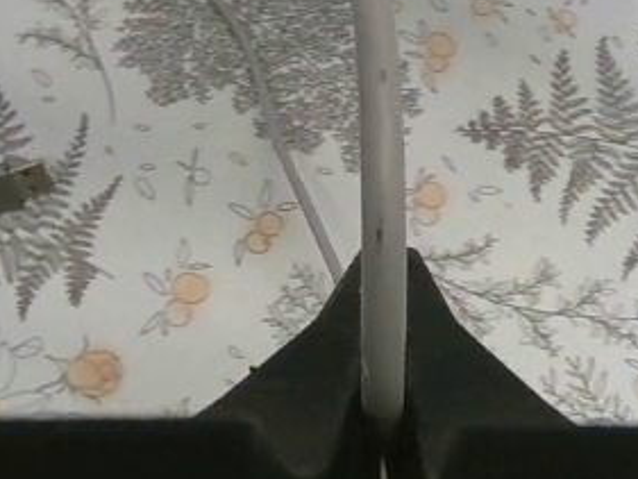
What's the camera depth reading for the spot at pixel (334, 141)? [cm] 33.9
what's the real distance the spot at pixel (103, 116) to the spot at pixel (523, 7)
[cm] 16.9
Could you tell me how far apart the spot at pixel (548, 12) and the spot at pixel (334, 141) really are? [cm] 10.1
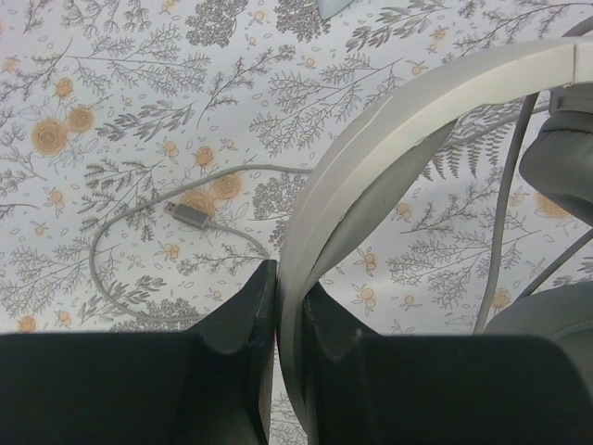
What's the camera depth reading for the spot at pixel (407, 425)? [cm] 2.9
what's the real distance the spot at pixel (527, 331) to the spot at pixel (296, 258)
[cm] 13.4
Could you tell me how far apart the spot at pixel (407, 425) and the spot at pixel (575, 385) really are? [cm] 1.5
